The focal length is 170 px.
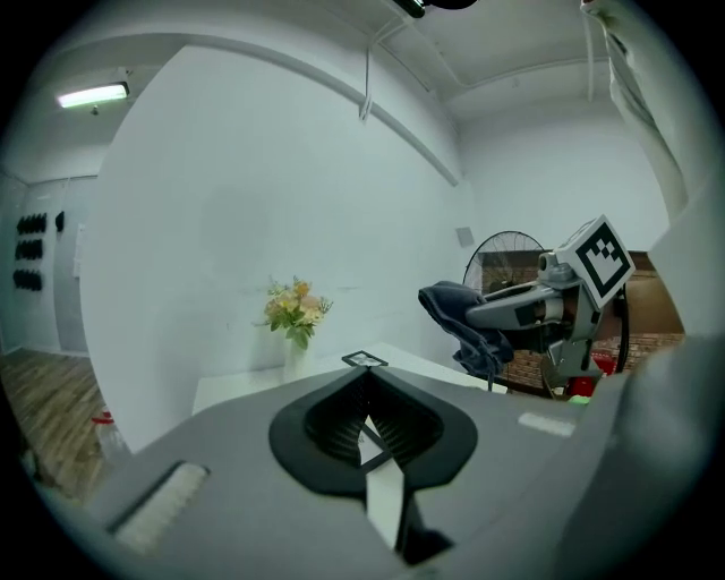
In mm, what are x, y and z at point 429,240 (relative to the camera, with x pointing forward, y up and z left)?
(1204, 345, -484)

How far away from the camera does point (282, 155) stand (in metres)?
0.511

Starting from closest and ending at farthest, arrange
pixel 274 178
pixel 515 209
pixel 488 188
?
1. pixel 274 178
2. pixel 515 209
3. pixel 488 188

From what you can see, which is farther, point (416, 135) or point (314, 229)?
point (416, 135)

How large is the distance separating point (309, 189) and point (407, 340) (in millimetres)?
975

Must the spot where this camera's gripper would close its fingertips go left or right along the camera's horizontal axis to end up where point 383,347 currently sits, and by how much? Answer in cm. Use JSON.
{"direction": "right", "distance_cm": 8.3}

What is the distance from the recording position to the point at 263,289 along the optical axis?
1.711 ft

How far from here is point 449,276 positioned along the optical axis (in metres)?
1.452

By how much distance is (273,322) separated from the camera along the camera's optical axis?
367 mm

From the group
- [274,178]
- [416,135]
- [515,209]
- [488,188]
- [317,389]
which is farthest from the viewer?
[488,188]

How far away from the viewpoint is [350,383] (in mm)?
85

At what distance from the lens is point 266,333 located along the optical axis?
1.735ft

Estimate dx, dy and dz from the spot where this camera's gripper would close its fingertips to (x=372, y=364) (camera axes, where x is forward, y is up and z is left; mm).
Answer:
(508, -242, -20)

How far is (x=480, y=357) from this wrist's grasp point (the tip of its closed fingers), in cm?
12.5

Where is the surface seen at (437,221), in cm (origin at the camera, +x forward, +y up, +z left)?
(129.5, 54.1, -60.1)

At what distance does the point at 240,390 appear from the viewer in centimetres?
38.3

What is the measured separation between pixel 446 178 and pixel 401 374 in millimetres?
1942

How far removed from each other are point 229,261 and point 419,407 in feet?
1.972

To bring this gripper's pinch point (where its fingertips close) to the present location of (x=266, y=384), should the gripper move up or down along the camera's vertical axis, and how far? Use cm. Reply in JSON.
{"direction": "down", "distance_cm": 24.4}

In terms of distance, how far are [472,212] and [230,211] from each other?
78.08 inches

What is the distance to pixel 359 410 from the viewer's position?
0.294 feet

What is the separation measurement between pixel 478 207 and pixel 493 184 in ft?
1.051

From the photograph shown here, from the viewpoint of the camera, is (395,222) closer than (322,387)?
No

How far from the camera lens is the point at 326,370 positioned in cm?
56.0

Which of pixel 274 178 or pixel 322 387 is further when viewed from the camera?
pixel 274 178

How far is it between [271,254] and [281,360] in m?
0.382

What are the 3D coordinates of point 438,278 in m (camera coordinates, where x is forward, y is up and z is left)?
(1.316, 0.071, -0.600)
